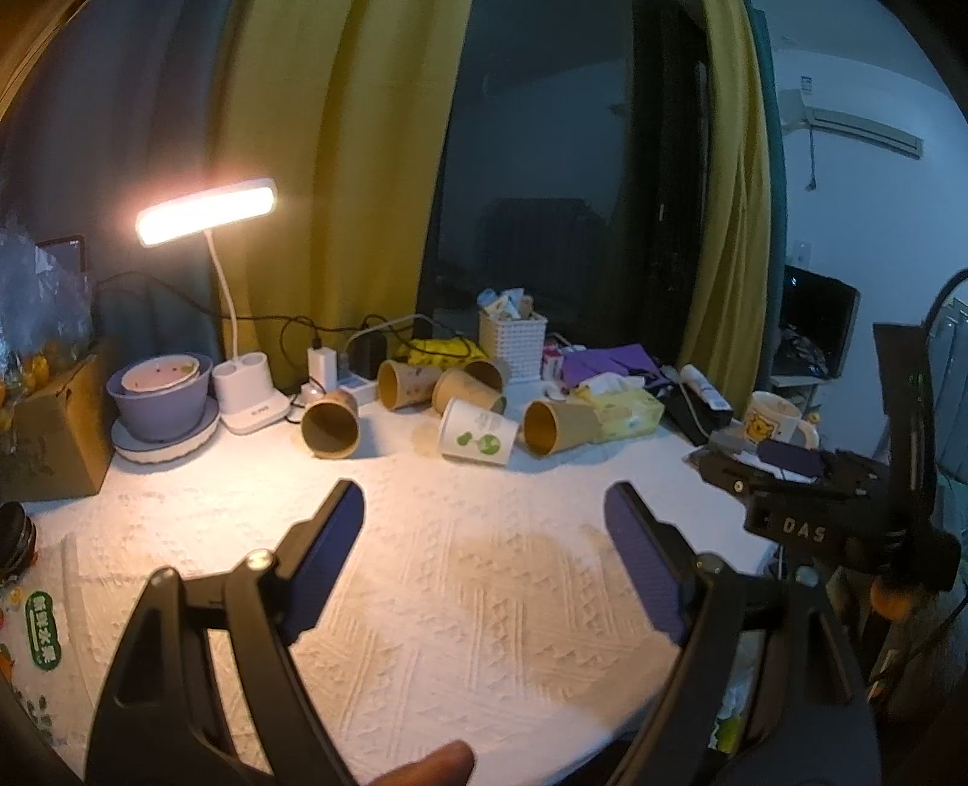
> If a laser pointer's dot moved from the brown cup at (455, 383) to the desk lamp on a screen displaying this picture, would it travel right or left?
left
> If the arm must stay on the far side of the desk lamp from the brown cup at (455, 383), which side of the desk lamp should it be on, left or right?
left
